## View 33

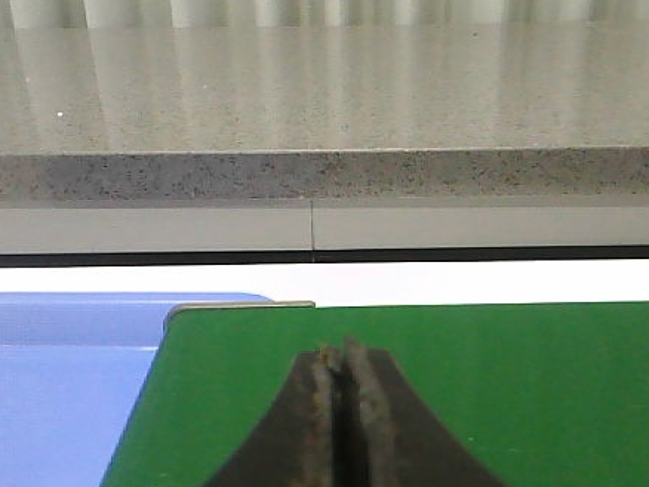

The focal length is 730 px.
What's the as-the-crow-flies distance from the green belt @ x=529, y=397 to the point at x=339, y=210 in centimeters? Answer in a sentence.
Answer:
I get 26.9 centimetres.
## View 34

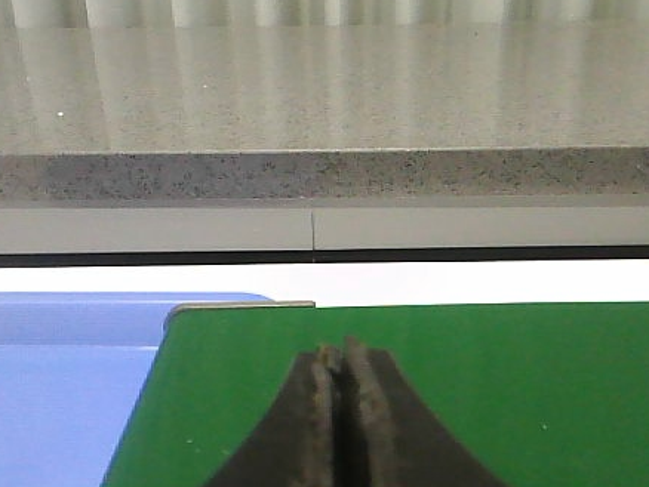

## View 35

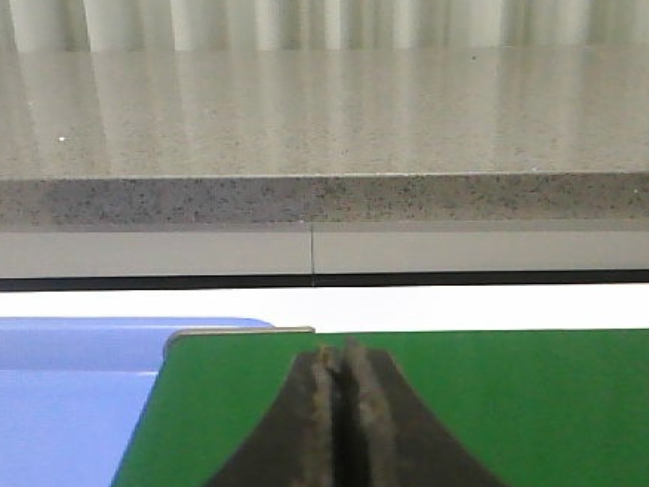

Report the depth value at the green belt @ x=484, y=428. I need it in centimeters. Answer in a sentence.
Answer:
It's roughly 30.6 centimetres from the lens.
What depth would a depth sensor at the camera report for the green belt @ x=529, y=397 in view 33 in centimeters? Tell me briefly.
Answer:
Maybe 30.7 centimetres.
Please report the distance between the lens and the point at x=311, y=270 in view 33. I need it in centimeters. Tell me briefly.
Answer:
Roughly 55.7 centimetres from the viewpoint.
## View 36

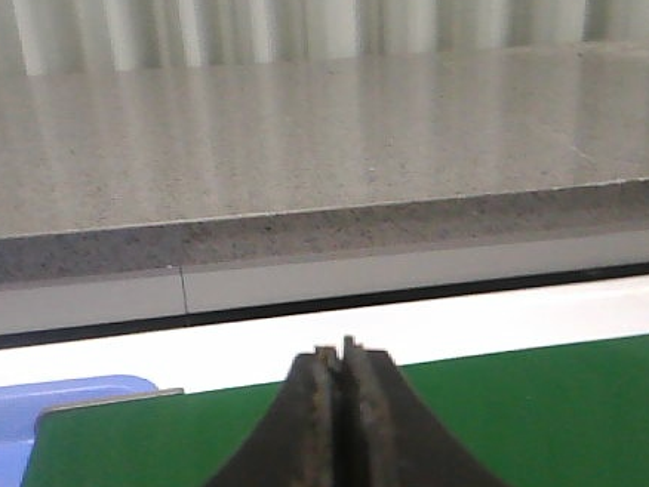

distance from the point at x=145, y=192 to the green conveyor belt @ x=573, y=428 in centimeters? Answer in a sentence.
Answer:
My estimate is 38.1 centimetres.
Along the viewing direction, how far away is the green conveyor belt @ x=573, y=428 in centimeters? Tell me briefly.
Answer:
36.2 centimetres.
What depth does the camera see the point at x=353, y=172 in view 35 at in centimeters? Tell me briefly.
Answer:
Looks like 53.3 centimetres.
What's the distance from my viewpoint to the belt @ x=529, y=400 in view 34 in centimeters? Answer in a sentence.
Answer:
It's 30.5 centimetres away.
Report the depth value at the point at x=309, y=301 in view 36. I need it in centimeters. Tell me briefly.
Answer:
Roughly 60.2 centimetres.
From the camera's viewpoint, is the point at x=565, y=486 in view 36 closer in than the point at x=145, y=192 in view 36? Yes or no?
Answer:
yes
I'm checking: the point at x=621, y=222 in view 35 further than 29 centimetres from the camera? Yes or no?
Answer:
yes
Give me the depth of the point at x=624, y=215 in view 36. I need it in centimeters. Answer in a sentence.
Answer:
The point at x=624, y=215 in view 36 sits about 59.6 centimetres away.
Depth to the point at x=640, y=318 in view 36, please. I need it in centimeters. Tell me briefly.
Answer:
About 56.9 centimetres.
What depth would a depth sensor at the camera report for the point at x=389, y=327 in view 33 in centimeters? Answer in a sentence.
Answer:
The point at x=389, y=327 in view 33 sits about 35.6 centimetres away.
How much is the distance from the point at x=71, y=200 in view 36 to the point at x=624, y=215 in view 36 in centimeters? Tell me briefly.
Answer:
Somewhere around 44.7 centimetres.
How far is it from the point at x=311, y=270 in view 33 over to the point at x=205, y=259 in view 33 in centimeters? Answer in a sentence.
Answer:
They're about 8.7 centimetres apart.
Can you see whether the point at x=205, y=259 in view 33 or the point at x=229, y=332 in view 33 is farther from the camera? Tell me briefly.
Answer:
the point at x=205, y=259 in view 33
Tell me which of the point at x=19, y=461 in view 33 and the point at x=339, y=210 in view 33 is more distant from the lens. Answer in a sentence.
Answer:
The point at x=339, y=210 in view 33, it's more distant.
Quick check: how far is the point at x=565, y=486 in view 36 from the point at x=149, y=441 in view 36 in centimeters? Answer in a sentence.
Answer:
My estimate is 19.8 centimetres.
